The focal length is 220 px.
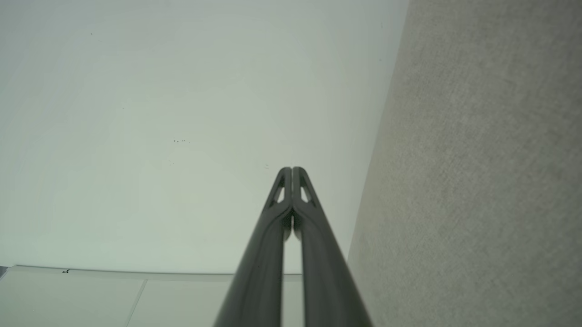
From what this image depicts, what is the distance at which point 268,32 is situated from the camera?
486mm

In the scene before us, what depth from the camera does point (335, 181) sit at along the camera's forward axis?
70.4 centimetres

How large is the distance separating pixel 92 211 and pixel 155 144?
0.441m

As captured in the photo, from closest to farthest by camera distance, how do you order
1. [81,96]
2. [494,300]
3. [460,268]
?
[494,300] → [460,268] → [81,96]

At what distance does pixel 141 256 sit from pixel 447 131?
1.135 m

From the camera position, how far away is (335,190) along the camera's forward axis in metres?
0.726

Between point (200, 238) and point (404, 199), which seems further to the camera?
point (200, 238)

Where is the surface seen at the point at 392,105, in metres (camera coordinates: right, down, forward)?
(0.148, -0.080, 0.318)

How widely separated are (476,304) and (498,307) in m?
0.020

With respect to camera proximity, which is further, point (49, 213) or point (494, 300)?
point (49, 213)

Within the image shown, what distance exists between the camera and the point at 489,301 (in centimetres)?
15.1

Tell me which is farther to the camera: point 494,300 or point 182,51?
point 182,51

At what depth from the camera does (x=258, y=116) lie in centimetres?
59.6

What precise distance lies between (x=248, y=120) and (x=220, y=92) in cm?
9.7

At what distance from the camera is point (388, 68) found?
51.1cm

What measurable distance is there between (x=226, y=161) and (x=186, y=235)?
0.396m

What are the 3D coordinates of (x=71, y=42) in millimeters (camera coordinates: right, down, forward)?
(-514, -281, 495)

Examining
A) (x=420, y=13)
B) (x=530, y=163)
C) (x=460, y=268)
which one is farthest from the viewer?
(x=420, y=13)

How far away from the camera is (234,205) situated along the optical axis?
769 millimetres

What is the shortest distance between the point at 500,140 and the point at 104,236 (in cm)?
116.7

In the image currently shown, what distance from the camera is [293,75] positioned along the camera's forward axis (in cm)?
53.3

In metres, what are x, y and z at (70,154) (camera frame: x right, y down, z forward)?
(-0.674, -0.021, 0.657)

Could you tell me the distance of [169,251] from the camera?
906mm
